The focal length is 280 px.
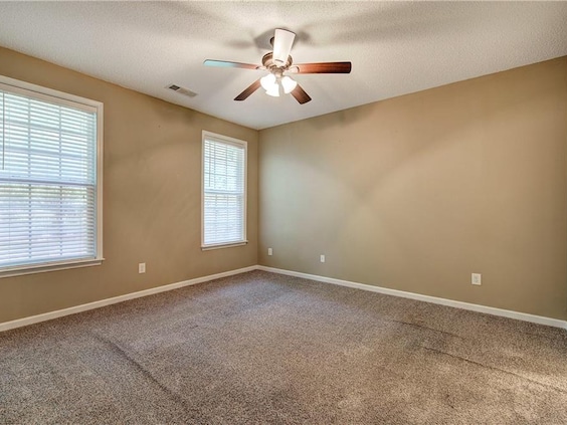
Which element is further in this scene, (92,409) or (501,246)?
(501,246)

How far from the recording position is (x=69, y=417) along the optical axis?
1.53 metres

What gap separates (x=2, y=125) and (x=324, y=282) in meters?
4.21

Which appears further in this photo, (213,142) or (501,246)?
(213,142)

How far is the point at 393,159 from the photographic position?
3.84m

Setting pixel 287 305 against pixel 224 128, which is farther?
pixel 224 128

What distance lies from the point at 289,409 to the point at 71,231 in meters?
2.88

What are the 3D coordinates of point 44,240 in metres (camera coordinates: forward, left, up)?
(2.83, 2.45, -0.29)

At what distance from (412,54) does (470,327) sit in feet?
8.88

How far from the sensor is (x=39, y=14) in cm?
215

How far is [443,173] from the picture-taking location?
347 centimetres

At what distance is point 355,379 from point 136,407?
1.39 meters

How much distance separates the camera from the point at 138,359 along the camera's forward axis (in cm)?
213

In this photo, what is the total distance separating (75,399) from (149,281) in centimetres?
214

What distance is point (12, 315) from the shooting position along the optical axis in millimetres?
2626

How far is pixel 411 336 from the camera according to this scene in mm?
2628

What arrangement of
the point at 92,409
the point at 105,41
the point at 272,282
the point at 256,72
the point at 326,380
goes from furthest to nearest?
the point at 272,282 > the point at 256,72 > the point at 105,41 > the point at 326,380 > the point at 92,409

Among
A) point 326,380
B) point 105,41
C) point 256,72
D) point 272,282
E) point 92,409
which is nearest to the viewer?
point 92,409

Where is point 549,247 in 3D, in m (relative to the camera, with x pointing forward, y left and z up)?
(2.91, -2.63, -0.35)

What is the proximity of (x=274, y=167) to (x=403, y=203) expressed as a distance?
2.29 metres

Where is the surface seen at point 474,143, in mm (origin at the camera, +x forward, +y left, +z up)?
(3284, -2146, 784)

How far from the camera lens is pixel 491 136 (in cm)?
319

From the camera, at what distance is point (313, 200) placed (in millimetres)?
4614
